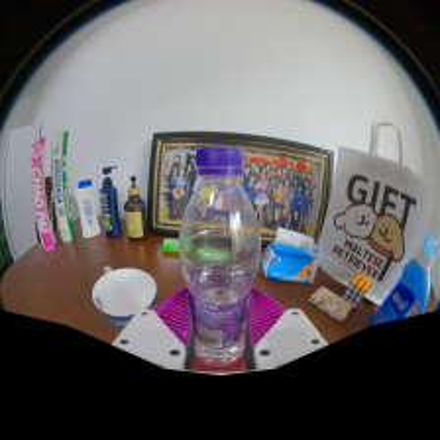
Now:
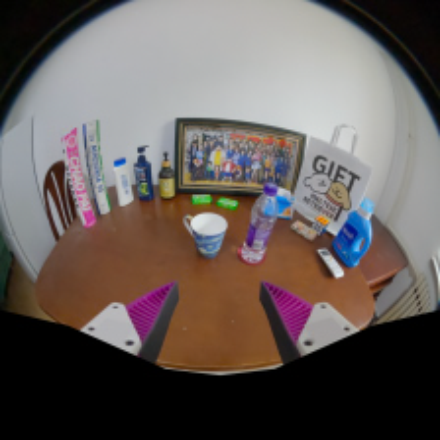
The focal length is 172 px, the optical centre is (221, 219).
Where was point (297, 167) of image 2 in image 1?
[323, 202]
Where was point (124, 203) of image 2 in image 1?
[88, 235]
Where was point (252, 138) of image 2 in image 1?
[256, 159]
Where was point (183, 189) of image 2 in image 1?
[158, 229]
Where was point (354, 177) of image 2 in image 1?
[409, 203]
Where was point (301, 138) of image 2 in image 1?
[326, 156]
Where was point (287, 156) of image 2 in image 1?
[309, 185]
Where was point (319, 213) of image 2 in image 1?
[356, 270]
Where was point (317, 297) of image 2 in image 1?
out of view
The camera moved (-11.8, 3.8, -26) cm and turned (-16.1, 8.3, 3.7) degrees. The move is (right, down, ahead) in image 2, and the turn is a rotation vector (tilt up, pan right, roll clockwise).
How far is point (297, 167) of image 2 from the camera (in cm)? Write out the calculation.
Match in image 1: (323, 202)
Lens distortion: too large to triangulate
Depth by eye ≈ 76.2 cm
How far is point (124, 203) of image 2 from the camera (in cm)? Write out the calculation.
Match in image 1: (88, 235)
Lens distortion: too large to triangulate
Depth by eye ≈ 66.0 cm
